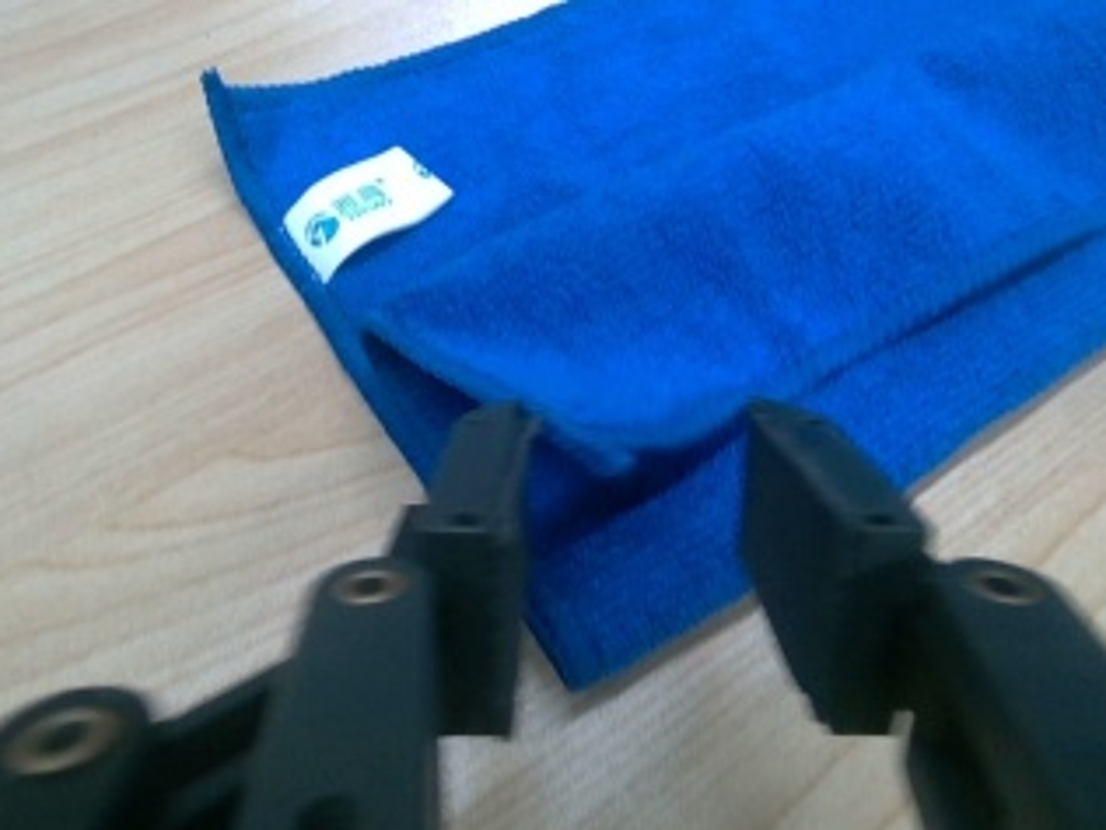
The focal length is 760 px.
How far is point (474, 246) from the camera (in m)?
0.159
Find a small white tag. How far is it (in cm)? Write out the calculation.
Position in the image: (383, 194)
Opposite edges: (298, 247), (418, 169)
Size in the image = √((418 − 298)² + (247 − 169)²) = 143 px
Real size ≈ 3.3 cm
Depth = focal length × real size / size in the image = 760 × 3.3 / 143 = 17.5 cm
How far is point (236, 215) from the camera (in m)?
0.168
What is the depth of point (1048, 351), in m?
0.152
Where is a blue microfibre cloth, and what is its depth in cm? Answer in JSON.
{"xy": [841, 208], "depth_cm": 16.3}
